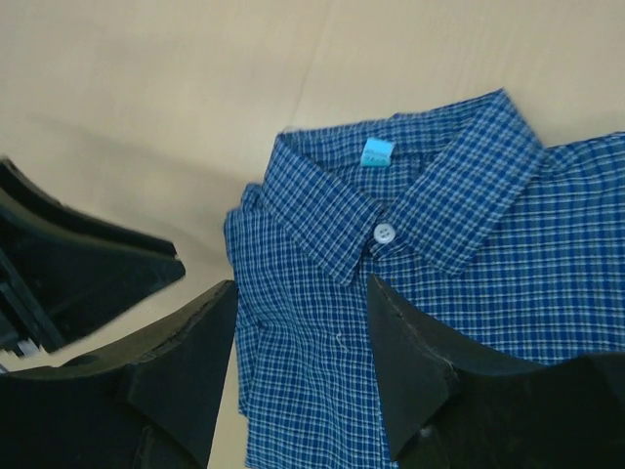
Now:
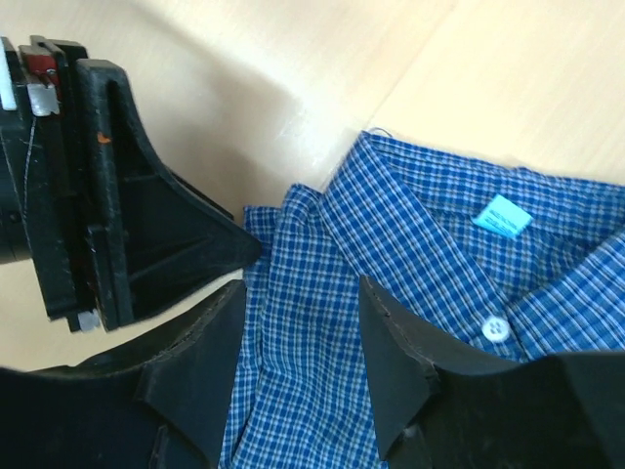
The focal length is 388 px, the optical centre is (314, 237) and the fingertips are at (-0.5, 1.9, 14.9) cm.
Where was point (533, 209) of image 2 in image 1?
[407, 140]
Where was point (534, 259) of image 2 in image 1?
[411, 175]
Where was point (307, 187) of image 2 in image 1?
[255, 184]
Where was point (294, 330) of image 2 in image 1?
[268, 293]
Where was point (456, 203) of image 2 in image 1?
[351, 157]
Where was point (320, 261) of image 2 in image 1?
[271, 237]
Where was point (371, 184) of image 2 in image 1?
[289, 169]
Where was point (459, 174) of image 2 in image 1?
[349, 136]
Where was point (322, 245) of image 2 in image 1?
[270, 225]
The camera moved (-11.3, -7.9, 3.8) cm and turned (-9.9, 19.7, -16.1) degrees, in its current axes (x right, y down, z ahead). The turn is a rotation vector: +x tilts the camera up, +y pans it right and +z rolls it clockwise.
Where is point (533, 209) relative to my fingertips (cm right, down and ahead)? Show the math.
Same point in image 1: (407, 140)
Lens distortion: small
Without the rotation = (407, 140) rotated by (9.9, -19.7, 16.1) degrees = (308, 82)
Parallax in x = 308 - 533 = -225 px
Pixels from centre = 308 - 314 = -6 px
Depth = (focal length * move right - pixels from centre * move ahead) / parallax = (388 * (-11.3) - (-6) * 3.8) / (-225) = (-4384.4 - (-22.8)) / (-225) = -4361.6 / (-225) = 19.4 cm
Right of the camera ≈ 11.1 cm
Down from the camera ≈ -1.4 cm
From the fingertips = (right, down, depth) - fingertips = (11.1, -1.4, 19.4) - (-0.5, 1.9, 14.9) = (11.6, -3.3, 4.5) cm
Would the fingertips close on that exact spot? no
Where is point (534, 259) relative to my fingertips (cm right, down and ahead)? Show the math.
Same point in image 1: (411, 175)
Lens distortion: small
Without the rotation = (411, 175) rotated by (9.9, -19.7, 16.1) degrees = (301, 118)
Parallax in x = 301 - 534 = -233 px
Pixels from centre = 301 - 314 = -13 px
Depth = (focal length * move right - pixels from centre * move ahead) / parallax = (388 * (-11.3) - (-13) * 3.8) / (-233) = (-4384.4 - (-49.4)) / (-233) = -4335 / (-233) = 18.6 cm
Right of the camera ≈ 10.7 cm
Down from the camera ≈ 1.1 cm
From the fingertips = (right, down, depth) - fingertips = (10.7, 1.1, 18.6) - (-0.5, 1.9, 14.9) = (11.2, -0.8, 3.7) cm
Would the fingertips close on that exact spot? no
